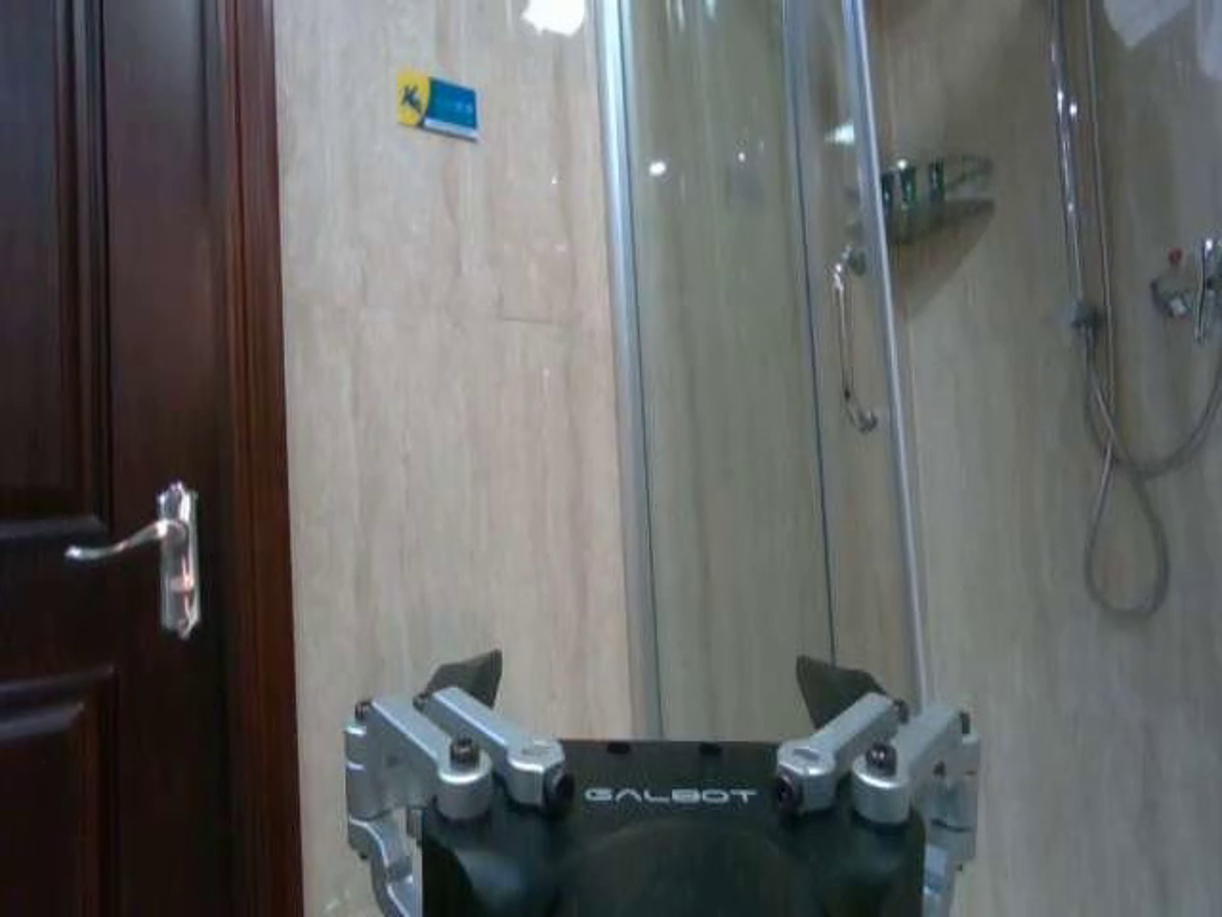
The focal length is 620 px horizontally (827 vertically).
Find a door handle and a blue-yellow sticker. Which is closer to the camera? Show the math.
Door handle: pixel (176, 533), depth ≈ 78.6 cm
Blue-yellow sticker: pixel (440, 106), depth ≈ 93.4 cm
Comparison: 78.6 < 93.4
Closer to the camera: door handle
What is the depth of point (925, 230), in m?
1.492
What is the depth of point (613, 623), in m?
1.017
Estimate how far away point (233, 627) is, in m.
0.754
